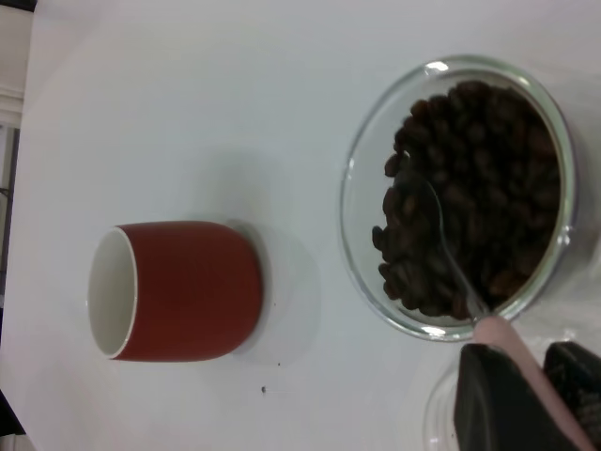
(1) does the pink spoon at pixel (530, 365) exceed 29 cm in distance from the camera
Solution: no
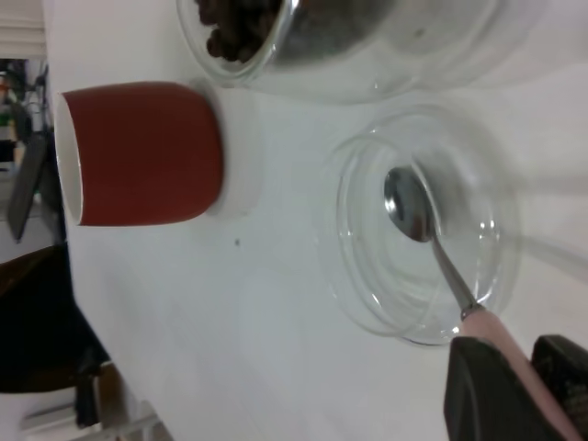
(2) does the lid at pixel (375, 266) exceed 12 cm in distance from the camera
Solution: yes
